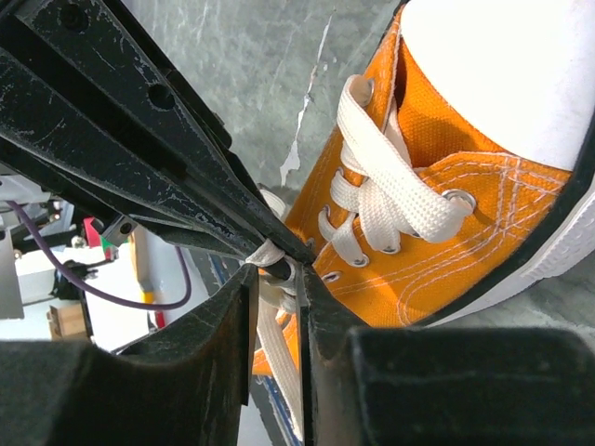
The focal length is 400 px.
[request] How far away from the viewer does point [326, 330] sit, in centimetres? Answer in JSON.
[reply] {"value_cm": 8.4}
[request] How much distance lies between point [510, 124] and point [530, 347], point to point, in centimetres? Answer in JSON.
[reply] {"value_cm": 7.3}
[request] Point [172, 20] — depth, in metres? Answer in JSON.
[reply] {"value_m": 0.441}
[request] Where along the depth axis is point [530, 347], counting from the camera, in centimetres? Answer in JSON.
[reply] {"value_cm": 3.4}
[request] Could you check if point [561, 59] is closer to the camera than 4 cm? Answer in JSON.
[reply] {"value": false}
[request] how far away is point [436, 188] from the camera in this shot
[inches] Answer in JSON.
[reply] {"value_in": 4.3}
